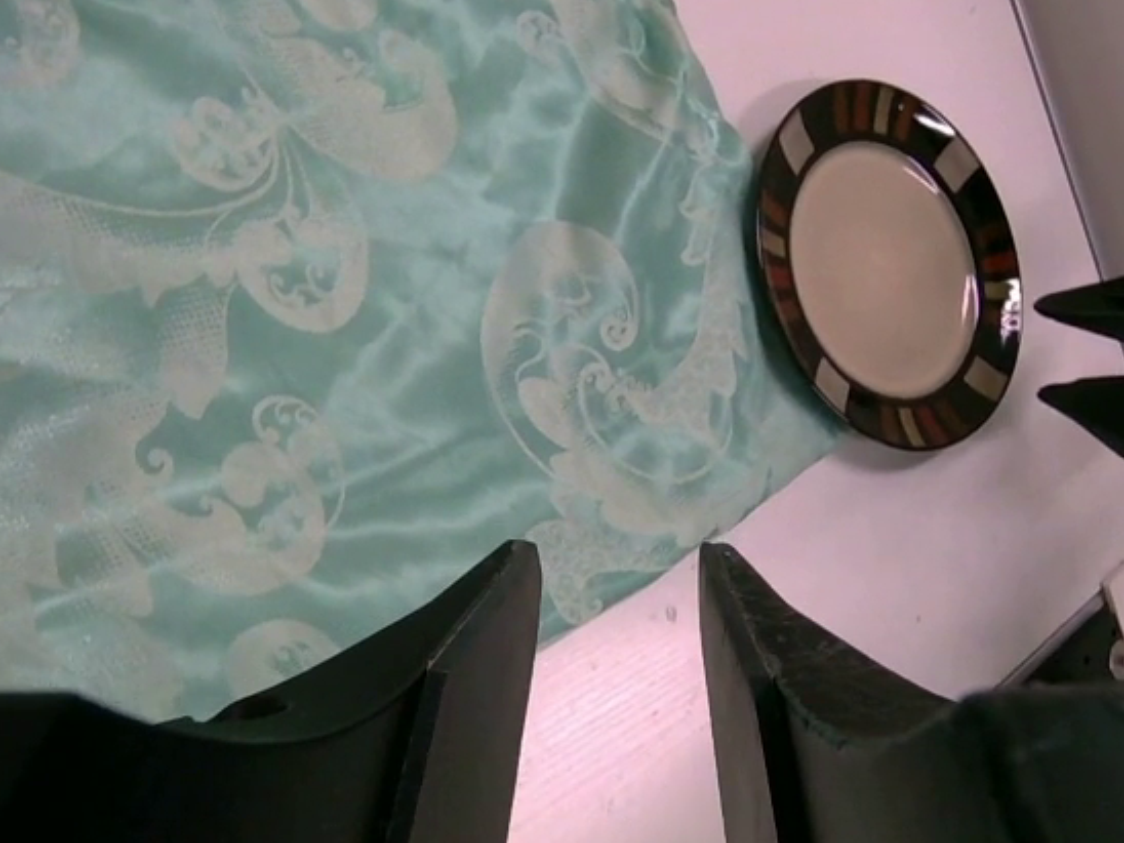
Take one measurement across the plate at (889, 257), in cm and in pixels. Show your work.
True size ≈ 22.5 cm
Edges: (820, 88), (961, 440)
Size in pixels = √((961 - 820)² + (440 - 88)²) = 379 px
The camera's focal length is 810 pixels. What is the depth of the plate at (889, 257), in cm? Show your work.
Depth = focal length · true size / size in pixels = 810 · 22.5 / 379 = 48.1 cm
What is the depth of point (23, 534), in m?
0.27
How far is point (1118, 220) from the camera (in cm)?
65.2
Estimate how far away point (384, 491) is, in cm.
33.0
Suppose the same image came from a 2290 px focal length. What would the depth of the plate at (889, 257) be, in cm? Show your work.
Depth = focal length · true size / size in pixels = 2290 · 22.5 / 379 = 135.9 cm
